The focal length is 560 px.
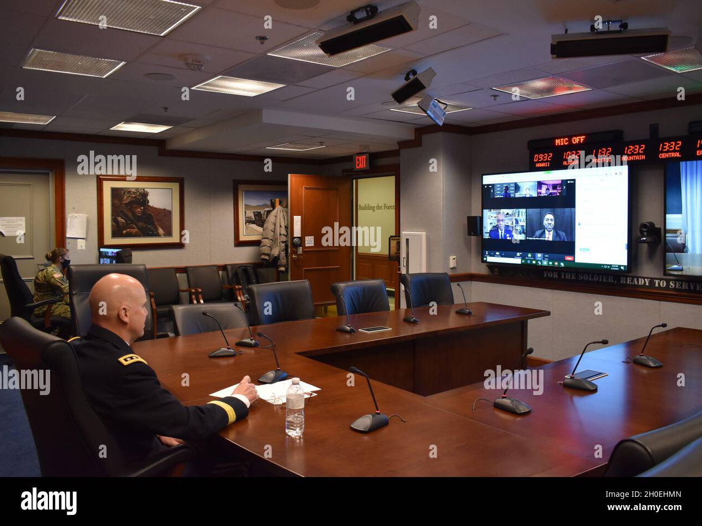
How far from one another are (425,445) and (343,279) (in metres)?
6.62

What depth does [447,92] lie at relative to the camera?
15.9 ft

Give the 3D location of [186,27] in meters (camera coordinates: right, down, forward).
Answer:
(-0.96, -1.38, 3.24)

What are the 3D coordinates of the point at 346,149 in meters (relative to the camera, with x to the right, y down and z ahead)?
(-0.06, -1.61, 7.91)

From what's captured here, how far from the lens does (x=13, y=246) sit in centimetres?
682

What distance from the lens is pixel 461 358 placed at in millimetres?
4128

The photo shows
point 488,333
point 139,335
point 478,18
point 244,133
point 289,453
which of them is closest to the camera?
point 289,453

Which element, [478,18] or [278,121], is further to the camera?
[278,121]

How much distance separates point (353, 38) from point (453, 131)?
368 cm

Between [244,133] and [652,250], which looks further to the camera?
[244,133]

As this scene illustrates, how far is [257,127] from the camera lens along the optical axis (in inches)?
229

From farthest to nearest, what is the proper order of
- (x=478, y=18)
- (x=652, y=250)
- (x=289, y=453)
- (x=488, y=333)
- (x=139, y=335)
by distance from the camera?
(x=652, y=250) → (x=488, y=333) → (x=478, y=18) → (x=139, y=335) → (x=289, y=453)

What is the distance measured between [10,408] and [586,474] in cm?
470

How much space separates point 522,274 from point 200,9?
14.7 ft

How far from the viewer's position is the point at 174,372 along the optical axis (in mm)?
2745

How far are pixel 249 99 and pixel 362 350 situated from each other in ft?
9.15

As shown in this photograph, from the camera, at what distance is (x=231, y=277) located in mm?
8149

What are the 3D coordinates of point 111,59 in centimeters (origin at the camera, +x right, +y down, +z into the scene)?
(-166, -141, 385)

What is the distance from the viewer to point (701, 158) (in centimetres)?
462

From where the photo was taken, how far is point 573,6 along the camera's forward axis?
2970mm

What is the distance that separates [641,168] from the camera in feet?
17.0

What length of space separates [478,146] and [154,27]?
14.1 ft

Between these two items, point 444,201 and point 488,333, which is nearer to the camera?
point 488,333
